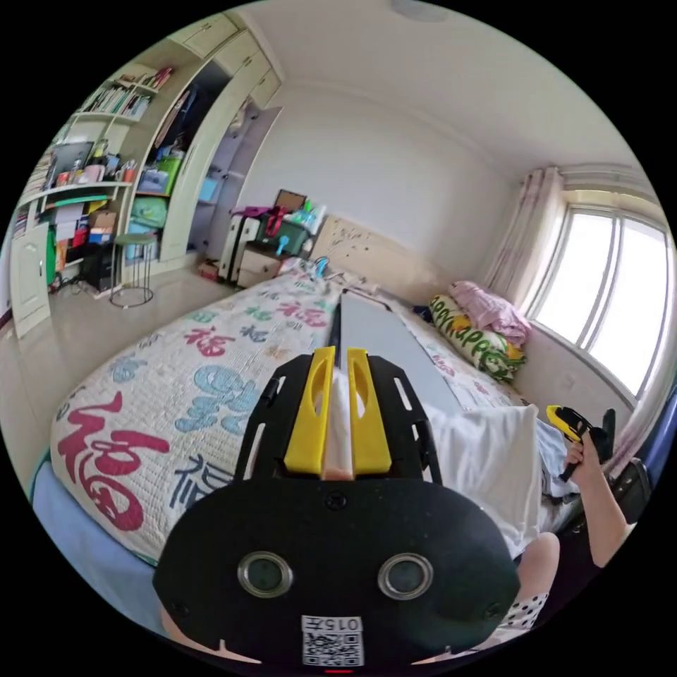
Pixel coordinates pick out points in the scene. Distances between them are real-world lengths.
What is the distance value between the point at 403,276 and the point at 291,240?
5.288 ft

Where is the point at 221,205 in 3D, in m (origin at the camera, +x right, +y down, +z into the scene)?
(-1.900, -2.234, 2.357)

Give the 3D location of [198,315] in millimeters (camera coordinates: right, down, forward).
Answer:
(-522, -109, 615)

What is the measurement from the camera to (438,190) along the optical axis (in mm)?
2183

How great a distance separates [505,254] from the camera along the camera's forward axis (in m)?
2.018

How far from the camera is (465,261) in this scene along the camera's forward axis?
100.53 inches

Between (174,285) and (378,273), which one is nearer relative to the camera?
(174,285)

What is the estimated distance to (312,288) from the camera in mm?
1607

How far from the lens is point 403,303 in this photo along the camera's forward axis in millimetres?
2739

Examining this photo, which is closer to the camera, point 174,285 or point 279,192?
point 174,285

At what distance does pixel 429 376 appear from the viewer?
0.876 meters

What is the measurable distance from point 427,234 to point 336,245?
134.6cm

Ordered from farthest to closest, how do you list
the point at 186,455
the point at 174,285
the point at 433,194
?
the point at 433,194, the point at 174,285, the point at 186,455

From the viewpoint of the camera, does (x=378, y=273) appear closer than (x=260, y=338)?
No

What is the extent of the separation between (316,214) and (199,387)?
107.40 inches

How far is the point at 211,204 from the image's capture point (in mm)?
2342

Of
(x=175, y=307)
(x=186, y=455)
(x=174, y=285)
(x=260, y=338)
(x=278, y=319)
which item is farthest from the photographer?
(x=174, y=285)

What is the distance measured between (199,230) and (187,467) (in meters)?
3.679

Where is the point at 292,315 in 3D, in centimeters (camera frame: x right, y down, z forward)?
(-23.5, -14.4, 94.4)

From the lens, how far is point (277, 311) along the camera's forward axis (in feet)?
3.037

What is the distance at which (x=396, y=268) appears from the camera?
8.685 ft

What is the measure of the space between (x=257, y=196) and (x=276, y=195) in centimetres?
31.3

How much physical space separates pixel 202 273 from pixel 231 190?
142.7 cm
